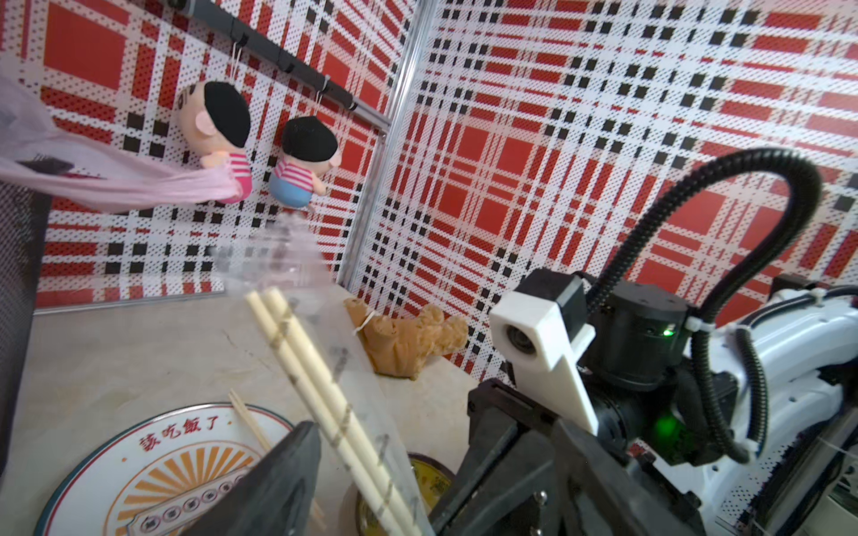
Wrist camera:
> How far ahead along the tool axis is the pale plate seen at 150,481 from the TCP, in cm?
approximately 10.6 centimetres
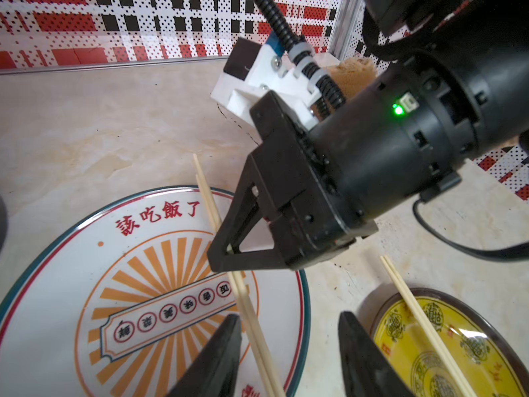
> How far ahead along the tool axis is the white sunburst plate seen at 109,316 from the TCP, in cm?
approximately 4.6 centimetres
